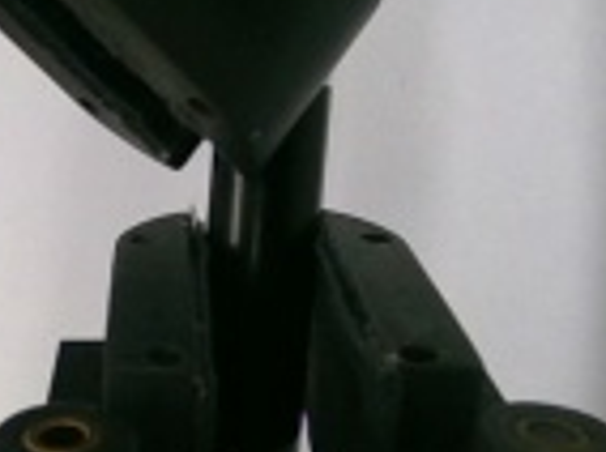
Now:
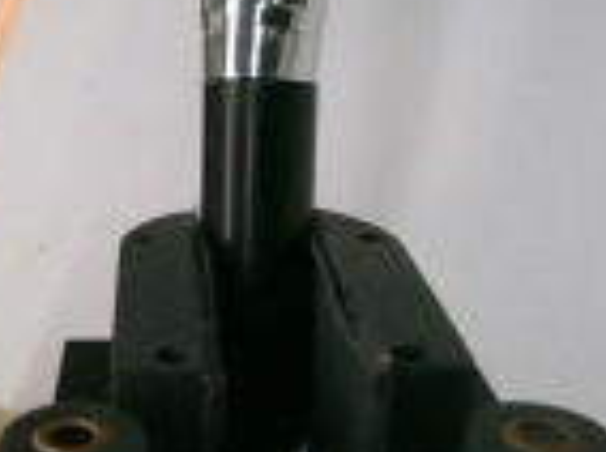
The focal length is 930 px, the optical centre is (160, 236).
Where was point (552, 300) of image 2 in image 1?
out of view
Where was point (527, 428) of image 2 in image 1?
on the gripper
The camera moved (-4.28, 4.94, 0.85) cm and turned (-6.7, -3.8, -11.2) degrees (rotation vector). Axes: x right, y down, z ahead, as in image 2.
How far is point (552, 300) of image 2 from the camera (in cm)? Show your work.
Same point in image 1: out of view, so can't triangulate
Estimated depth ≈ 16.8 cm
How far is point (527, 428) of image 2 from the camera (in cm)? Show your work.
Same point in image 1: it moves with the camera, so can't triangulate
Estimated depth ≈ 7.2 cm
